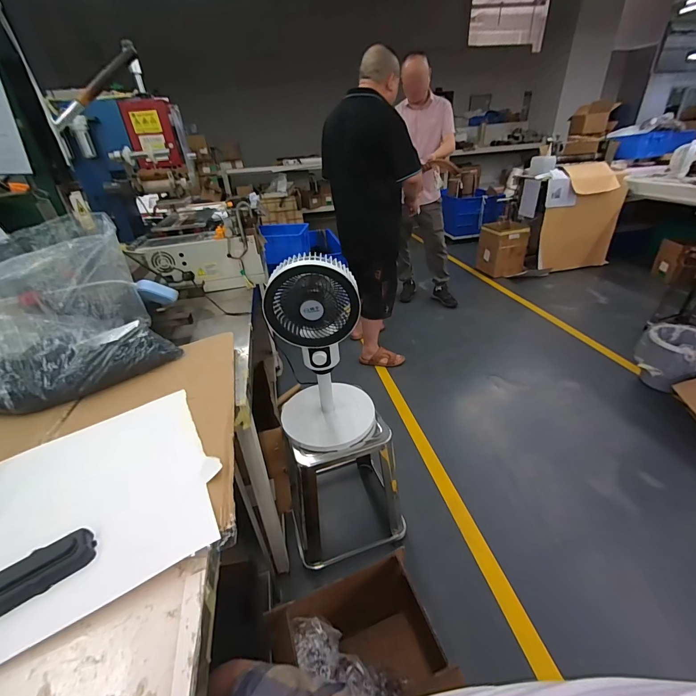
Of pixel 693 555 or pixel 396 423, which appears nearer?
pixel 693 555

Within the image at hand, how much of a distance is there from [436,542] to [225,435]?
2.912ft

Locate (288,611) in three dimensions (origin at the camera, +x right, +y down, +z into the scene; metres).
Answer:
(-0.133, 0.593, 0.776)

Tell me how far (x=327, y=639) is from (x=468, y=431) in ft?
5.44

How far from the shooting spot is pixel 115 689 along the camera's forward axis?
1.123 ft

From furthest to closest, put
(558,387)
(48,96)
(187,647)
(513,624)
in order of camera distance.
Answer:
(558,387) → (48,96) → (513,624) → (187,647)

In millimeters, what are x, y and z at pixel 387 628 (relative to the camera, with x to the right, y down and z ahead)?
(115, 808, 995)

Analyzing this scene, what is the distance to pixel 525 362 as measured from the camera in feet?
6.89

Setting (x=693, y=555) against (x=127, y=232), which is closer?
(x=693, y=555)

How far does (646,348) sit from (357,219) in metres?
1.63

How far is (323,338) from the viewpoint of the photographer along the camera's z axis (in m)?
0.85

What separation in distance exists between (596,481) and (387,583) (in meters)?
0.92

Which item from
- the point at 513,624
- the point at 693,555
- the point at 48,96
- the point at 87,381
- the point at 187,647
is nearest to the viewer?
the point at 187,647

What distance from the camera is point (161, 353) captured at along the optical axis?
0.82 metres

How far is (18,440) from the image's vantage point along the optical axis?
64.7 cm

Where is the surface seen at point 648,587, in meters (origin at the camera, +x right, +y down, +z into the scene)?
(0.935, 0.744, 1.071)

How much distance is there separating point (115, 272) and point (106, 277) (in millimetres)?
24

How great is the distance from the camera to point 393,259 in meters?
1.80

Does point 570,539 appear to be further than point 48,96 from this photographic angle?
No

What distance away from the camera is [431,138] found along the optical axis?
7.549 feet

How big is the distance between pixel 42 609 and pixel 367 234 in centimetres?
167.9

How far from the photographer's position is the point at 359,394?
1.08 meters

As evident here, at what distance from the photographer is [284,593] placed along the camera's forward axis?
1069 millimetres
